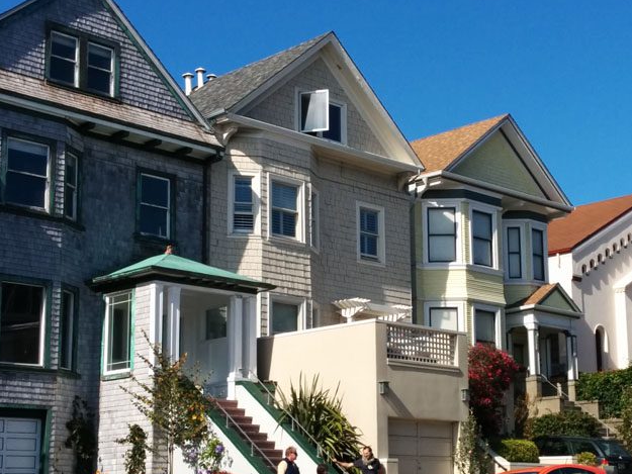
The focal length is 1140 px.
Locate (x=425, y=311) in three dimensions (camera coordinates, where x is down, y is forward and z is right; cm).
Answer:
(209, 3168, 305)

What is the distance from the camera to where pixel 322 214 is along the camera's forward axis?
2912cm

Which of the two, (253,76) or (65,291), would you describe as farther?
(253,76)

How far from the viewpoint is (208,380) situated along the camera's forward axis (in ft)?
82.6

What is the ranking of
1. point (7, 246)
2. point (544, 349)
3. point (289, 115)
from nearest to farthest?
point (7, 246)
point (289, 115)
point (544, 349)

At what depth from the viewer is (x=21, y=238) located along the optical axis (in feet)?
76.7

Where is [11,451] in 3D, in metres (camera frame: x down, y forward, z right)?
(4.29, 22.88, -6.08)

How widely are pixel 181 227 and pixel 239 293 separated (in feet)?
8.25

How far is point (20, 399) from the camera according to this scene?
23.0m

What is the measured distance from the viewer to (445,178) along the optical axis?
1256 inches

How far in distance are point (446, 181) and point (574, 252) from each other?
307 inches

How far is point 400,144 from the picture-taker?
30798 millimetres

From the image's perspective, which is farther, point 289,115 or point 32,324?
point 289,115

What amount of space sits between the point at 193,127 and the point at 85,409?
7118 mm

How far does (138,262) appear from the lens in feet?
83.9

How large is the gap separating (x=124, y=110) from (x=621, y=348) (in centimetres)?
2102

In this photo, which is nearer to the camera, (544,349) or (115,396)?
(115,396)

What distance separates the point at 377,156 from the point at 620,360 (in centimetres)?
1423

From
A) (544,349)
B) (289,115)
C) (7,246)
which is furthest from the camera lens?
(544,349)

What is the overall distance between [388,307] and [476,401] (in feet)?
11.2

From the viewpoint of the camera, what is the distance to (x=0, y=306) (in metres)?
23.0

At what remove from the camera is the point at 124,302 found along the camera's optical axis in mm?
24280

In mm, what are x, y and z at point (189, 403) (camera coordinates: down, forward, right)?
(3321, 22679, -2514)
